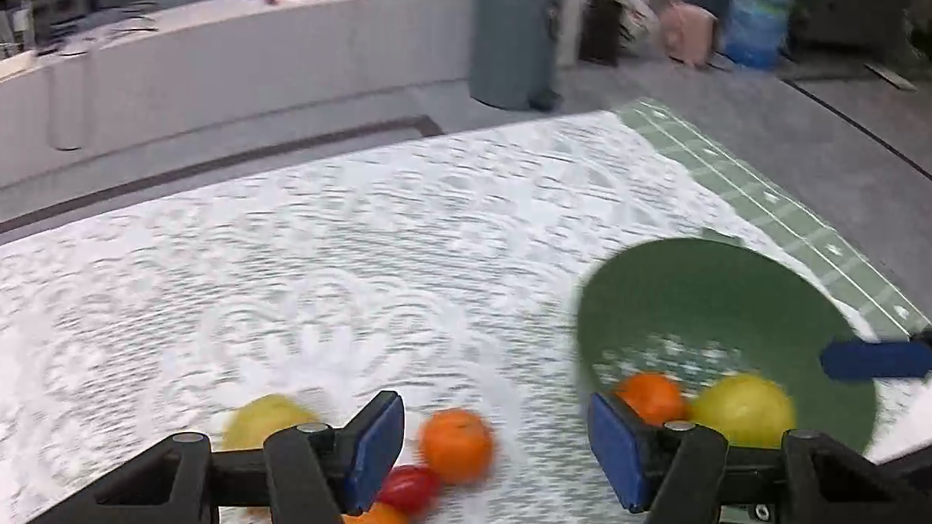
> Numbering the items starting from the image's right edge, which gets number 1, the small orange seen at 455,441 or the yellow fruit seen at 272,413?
The small orange.
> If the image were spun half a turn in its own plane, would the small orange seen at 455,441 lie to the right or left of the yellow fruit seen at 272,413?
Left.
